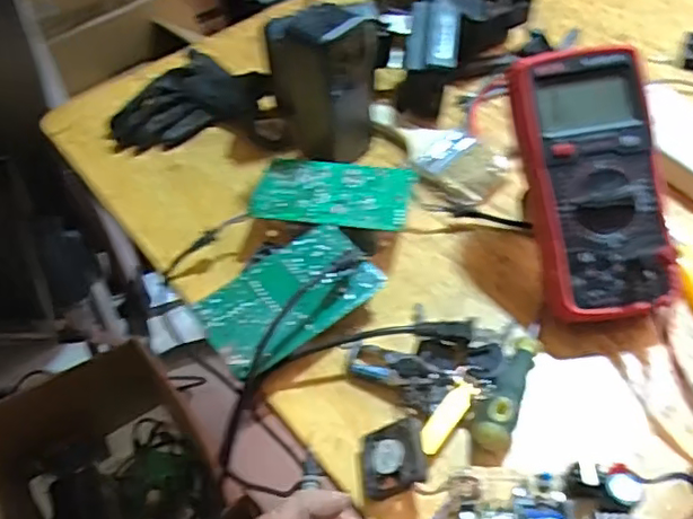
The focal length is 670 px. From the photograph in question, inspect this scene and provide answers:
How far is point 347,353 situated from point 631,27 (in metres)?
0.486

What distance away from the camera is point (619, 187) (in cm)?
44.9

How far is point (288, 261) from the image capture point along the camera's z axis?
1.595 ft

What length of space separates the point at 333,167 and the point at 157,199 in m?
0.162

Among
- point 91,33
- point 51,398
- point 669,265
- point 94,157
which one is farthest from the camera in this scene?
point 91,33

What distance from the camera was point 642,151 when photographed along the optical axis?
1.468 feet

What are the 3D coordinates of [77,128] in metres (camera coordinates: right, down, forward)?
(-0.268, -0.131, 0.672)

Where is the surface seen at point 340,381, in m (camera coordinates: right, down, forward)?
(-0.004, 0.083, 0.458)

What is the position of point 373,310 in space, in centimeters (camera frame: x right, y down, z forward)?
(1.9, 3.7, 49.1)

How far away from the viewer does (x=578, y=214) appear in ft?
1.457

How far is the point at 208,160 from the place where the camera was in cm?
62.1

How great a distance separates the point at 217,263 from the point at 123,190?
129 mm

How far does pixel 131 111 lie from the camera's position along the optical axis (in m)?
0.661

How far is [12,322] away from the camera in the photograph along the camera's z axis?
4.129ft

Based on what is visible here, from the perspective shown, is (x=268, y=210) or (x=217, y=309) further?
(x=268, y=210)

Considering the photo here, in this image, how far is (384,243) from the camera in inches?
21.16

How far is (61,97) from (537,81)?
0.543 m

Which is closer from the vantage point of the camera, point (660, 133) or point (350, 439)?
point (350, 439)

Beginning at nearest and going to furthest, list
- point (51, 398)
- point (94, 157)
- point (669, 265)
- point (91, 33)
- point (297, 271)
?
point (669, 265), point (297, 271), point (94, 157), point (51, 398), point (91, 33)

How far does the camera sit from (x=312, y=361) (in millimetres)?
470

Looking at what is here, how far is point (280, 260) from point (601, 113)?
24.4 cm

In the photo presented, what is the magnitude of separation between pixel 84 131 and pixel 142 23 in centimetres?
60.9

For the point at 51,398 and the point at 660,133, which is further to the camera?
the point at 51,398
